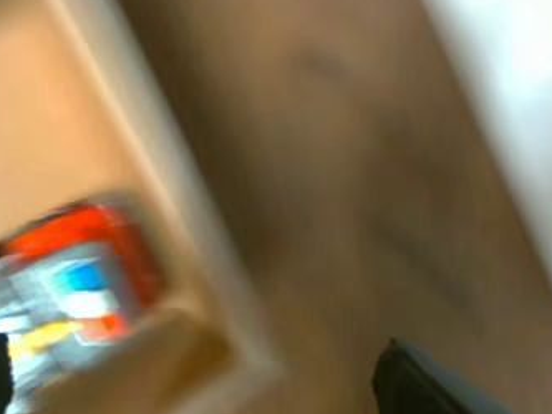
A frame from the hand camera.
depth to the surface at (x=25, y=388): 18.2 centimeters.
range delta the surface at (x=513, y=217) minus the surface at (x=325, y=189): 6.0 centimeters.
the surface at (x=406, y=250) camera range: 34.3 centimeters.
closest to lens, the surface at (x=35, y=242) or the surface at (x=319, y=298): The surface at (x=35, y=242).
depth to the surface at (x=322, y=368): 31.7 centimeters.
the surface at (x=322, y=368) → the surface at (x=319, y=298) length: 3.9 centimeters.
